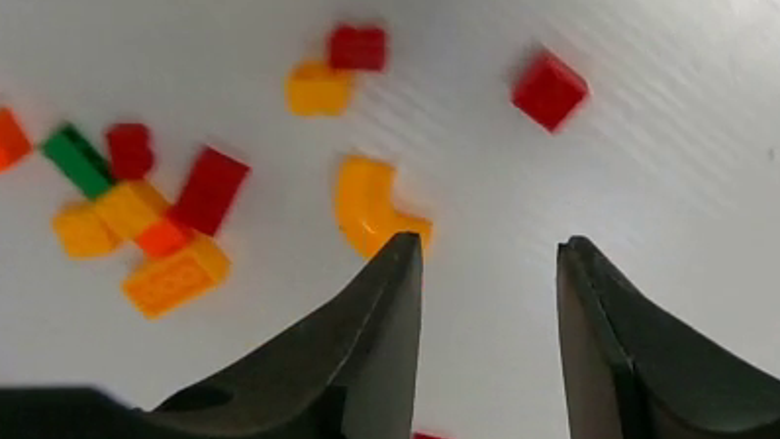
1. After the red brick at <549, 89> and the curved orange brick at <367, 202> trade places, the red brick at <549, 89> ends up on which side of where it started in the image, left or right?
Left.
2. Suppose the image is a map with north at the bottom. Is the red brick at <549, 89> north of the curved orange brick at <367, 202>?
No.
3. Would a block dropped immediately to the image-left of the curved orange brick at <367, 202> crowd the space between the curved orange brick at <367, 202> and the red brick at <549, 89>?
No.
